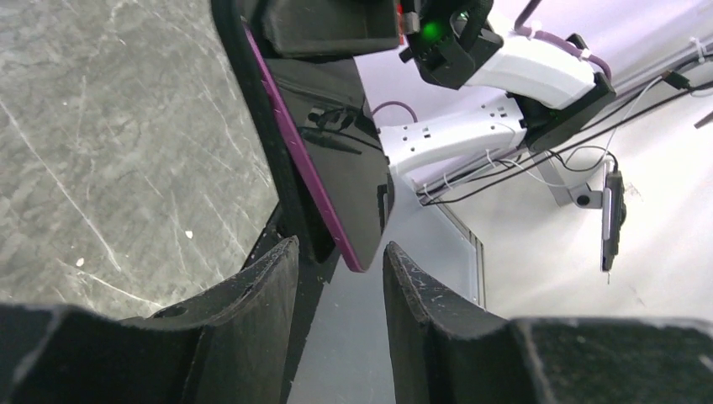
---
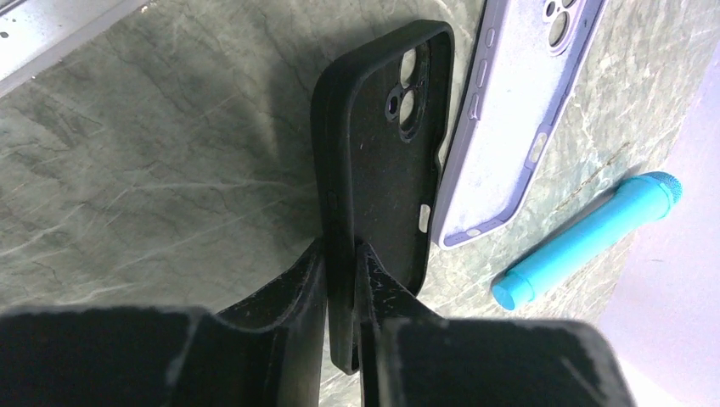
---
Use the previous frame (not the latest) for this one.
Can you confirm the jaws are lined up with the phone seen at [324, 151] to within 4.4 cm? yep
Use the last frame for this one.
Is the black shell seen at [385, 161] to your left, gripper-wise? nope
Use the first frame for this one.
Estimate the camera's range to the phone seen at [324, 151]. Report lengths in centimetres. 16.2 cm.
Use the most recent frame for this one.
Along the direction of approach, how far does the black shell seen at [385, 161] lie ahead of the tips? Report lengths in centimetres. That'd be 2.8 cm.
